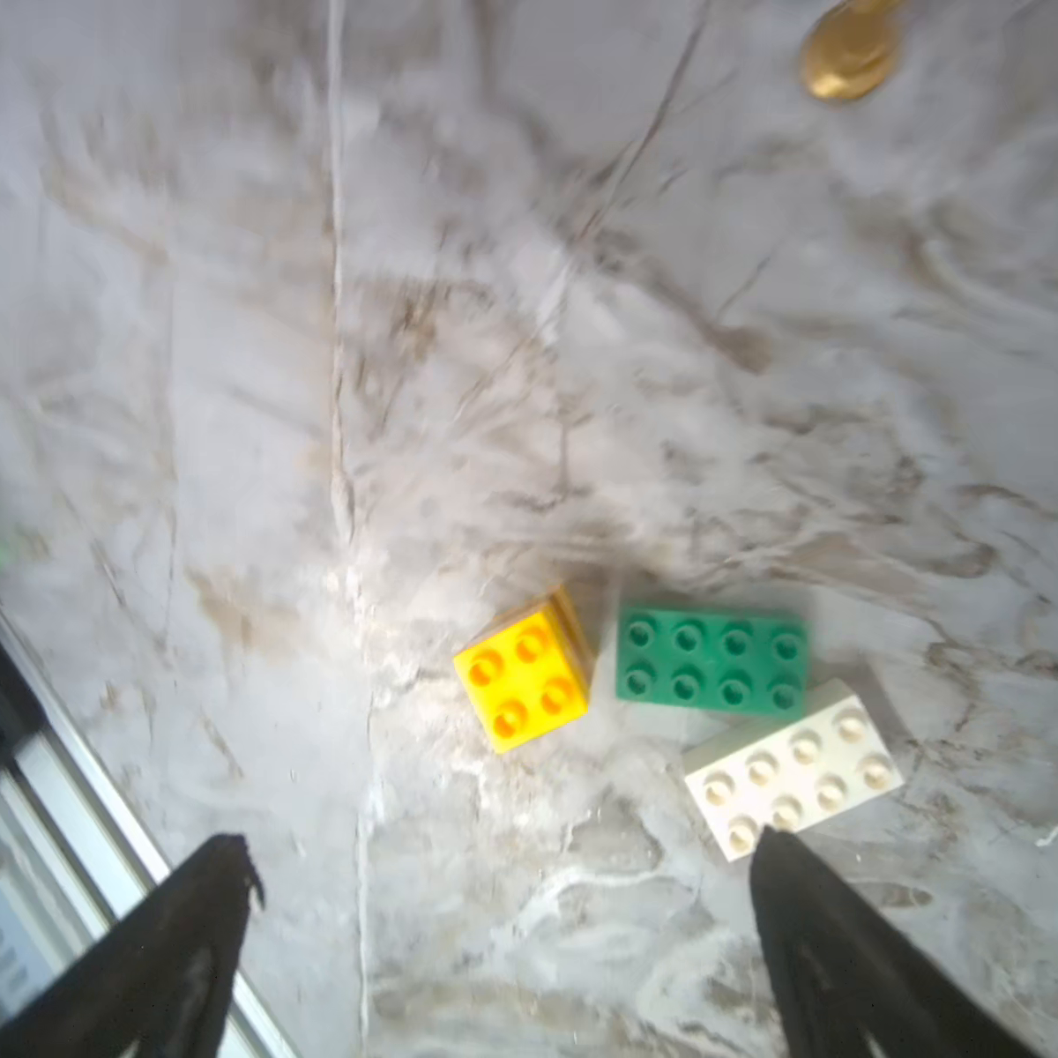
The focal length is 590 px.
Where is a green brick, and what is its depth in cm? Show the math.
Pixel: (696, 659)
Edge pixels: (617, 653), (806, 669)
Span in pixels = √((806 - 617)² + (669 - 653)²) = 190 px
Physical span ≈ 6.3 cm
Distance from the camera = focal length · physical span / span in pixels = 590 · 6.3 / 190 = 19.6 cm
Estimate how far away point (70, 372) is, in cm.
27.8
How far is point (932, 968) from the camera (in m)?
0.066
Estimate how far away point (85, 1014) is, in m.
0.060
